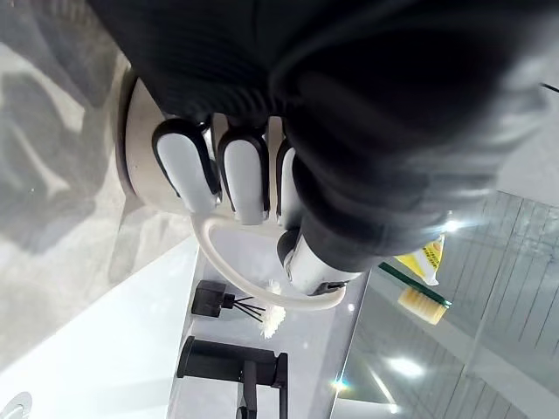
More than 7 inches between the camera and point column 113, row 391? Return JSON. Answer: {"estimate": true}
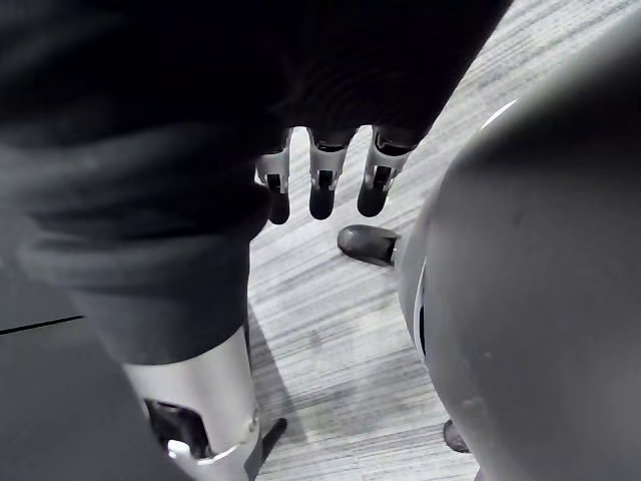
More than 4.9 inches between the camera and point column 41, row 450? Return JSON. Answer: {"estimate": true}
